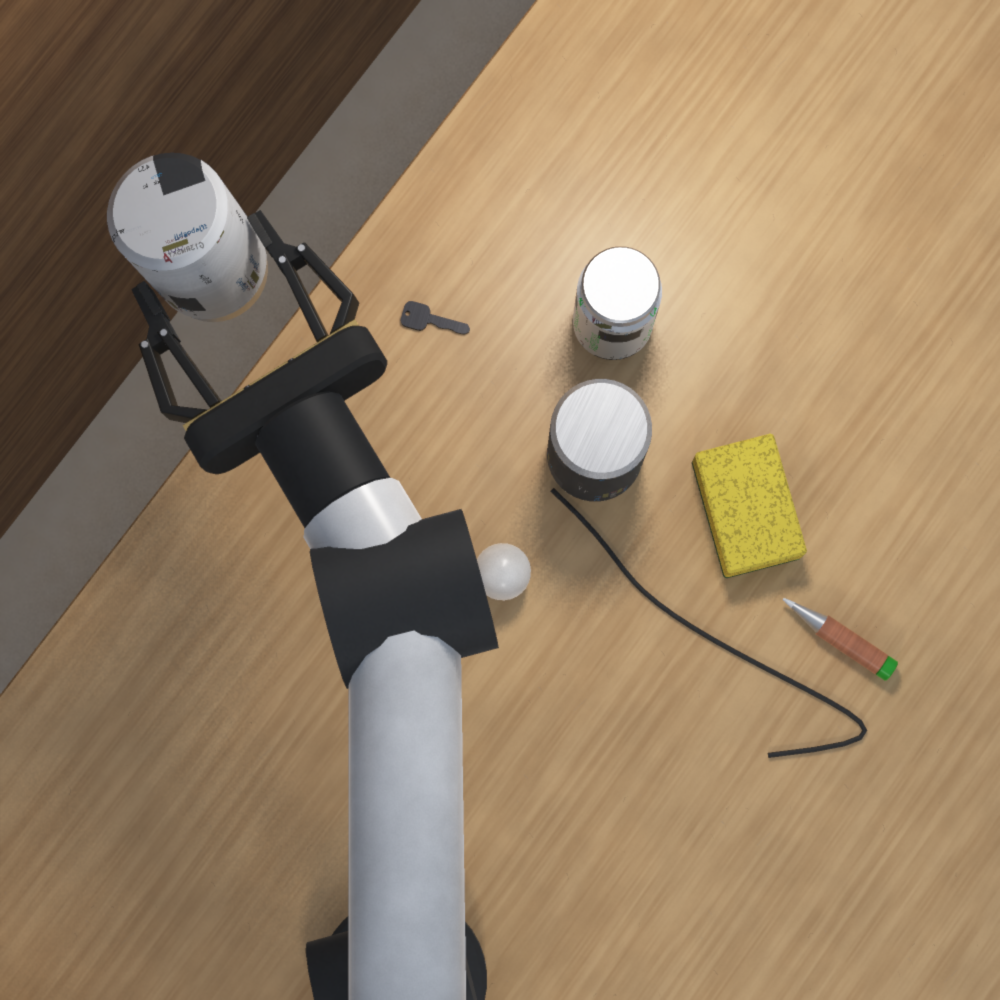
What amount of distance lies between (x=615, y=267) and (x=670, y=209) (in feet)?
0.487

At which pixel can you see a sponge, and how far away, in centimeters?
[748,505], 158.8 centimeters

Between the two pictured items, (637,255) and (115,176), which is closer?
(637,255)

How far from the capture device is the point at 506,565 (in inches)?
61.83

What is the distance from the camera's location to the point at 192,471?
1625 mm

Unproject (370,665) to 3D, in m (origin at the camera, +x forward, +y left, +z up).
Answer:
(1.323, 0.081, -0.104)

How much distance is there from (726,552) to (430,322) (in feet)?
0.960

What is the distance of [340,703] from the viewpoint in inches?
62.85

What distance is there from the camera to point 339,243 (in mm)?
2316

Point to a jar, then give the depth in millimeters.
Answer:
(616,303), 1529 millimeters

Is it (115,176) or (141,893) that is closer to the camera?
(141,893)

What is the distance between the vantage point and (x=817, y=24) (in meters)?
1.684

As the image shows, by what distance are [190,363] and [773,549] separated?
467 mm

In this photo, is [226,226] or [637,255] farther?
[637,255]

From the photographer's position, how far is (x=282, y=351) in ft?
5.382

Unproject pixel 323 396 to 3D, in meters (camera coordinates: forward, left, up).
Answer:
(1.376, 0.115, 0.068)

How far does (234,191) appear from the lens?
7.240 ft

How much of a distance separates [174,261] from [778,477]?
1.635ft

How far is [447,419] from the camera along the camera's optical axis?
5.354 ft
